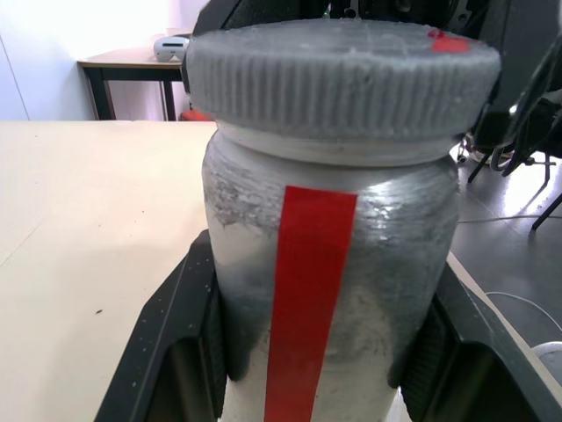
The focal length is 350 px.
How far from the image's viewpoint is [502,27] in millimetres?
61

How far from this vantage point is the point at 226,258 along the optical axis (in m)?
0.060

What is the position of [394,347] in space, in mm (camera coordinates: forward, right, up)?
(63, 21, -25)

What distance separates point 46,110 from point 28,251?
0.773 m

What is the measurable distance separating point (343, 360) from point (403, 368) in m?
0.017

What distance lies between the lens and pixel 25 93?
80.1 cm

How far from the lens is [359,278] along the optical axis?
5.5 cm

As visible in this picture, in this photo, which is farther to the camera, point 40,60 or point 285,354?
point 40,60

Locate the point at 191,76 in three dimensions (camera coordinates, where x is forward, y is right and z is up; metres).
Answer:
(0.057, -0.015, 0.023)

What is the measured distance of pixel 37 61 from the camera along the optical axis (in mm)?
827

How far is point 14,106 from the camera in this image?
0.780m

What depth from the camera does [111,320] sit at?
0.205 meters

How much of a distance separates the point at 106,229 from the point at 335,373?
0.903ft

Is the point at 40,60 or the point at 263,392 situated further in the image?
the point at 40,60

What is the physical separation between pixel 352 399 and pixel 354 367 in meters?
0.010

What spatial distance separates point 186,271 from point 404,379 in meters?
0.051

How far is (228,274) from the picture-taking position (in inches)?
2.40

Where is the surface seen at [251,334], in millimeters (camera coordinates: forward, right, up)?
(63, -5, -22)

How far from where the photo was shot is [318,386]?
0.064 metres
